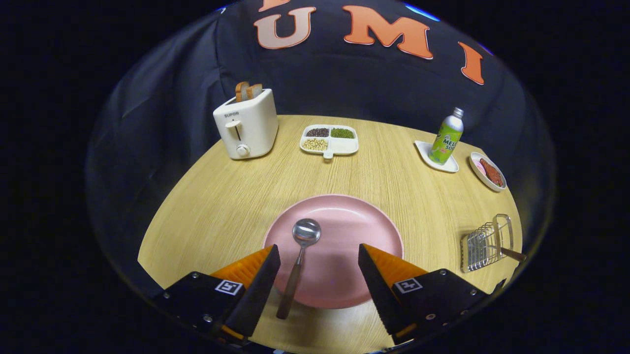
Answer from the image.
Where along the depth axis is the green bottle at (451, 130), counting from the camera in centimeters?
28.6 cm.
